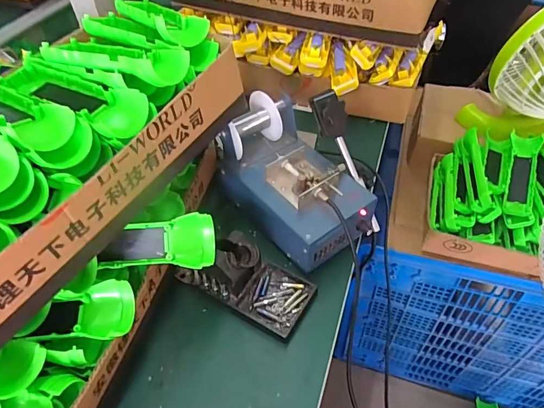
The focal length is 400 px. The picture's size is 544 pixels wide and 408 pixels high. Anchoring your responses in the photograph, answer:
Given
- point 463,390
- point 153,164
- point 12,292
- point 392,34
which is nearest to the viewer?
point 12,292

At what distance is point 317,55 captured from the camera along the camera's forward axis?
62.5cm

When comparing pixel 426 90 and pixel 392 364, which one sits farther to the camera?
pixel 392 364

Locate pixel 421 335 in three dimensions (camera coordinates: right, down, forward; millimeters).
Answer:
(347, 305, 901)

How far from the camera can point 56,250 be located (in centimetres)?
30.6

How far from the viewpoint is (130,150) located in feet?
1.09

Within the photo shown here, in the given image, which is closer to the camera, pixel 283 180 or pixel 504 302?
pixel 283 180

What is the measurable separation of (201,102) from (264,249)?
215mm

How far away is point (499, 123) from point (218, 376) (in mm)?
736

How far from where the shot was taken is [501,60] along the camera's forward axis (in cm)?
69.0

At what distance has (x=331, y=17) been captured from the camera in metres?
0.59

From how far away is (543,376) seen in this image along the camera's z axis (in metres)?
0.85

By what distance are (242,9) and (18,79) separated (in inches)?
13.83

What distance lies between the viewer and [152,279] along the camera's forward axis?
43.7 centimetres

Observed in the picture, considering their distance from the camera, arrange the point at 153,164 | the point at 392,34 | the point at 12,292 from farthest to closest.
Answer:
the point at 392,34
the point at 153,164
the point at 12,292

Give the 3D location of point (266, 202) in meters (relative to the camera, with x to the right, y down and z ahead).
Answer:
(-0.006, -0.001, 0.484)

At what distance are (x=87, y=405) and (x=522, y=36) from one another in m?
0.79

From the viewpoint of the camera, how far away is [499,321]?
76.9 cm

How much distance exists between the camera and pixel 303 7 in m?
0.60

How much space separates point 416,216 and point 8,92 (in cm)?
65.5

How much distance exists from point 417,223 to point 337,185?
0.35 metres

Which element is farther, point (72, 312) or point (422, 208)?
point (422, 208)

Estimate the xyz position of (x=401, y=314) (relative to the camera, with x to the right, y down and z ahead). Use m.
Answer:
(0.289, 0.246, 0.871)
